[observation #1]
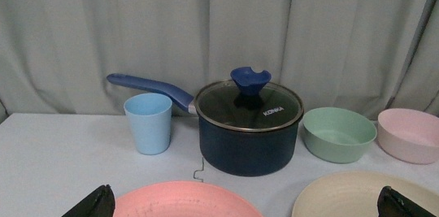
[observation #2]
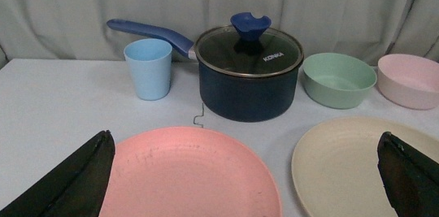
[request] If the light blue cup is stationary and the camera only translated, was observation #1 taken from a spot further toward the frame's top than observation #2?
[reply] yes
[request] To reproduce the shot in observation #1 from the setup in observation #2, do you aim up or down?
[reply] up
